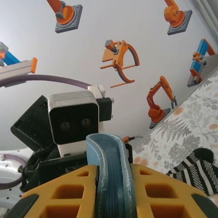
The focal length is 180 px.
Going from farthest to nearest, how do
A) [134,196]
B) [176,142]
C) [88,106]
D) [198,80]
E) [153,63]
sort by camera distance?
[198,80]
[153,63]
[176,142]
[88,106]
[134,196]

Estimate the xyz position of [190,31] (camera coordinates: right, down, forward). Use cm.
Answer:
(32.8, -31.2, 70.2)

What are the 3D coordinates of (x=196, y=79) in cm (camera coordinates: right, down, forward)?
(38.1, -12.8, 77.0)

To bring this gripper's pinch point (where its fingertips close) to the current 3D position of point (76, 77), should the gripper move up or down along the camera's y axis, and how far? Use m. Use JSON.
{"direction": "up", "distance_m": 0.151}

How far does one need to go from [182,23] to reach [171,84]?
242 mm

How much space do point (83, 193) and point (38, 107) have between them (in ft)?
0.593

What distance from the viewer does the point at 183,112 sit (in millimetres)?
649

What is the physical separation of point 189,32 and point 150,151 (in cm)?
49.5

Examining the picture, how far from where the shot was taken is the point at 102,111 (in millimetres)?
167

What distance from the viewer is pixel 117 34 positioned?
65.6cm

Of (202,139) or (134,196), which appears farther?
(202,139)

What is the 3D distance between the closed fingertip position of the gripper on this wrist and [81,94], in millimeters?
91

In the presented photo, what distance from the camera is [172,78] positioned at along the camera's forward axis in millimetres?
747

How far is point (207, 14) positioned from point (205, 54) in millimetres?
153

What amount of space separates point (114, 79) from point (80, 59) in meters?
0.151

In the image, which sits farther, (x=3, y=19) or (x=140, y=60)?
(x=140, y=60)

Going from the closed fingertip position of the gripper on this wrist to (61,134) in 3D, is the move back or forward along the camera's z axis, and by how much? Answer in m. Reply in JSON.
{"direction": "forward", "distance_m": 0.068}

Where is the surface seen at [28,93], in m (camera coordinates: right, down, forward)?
(-0.296, -0.056, 0.666)

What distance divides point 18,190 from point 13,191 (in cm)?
1.0

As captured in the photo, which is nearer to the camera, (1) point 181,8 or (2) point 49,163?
(2) point 49,163

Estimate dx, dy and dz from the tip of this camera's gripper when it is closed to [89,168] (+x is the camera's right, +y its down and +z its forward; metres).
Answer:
(-0.012, -0.006, -0.009)

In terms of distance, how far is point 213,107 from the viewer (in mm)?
559

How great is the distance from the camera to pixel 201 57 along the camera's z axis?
2.443ft

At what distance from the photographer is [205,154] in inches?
17.69

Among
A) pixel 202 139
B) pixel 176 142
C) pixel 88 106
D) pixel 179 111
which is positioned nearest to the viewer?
pixel 88 106

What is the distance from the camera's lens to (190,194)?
0.202ft

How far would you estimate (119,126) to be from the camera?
762 millimetres
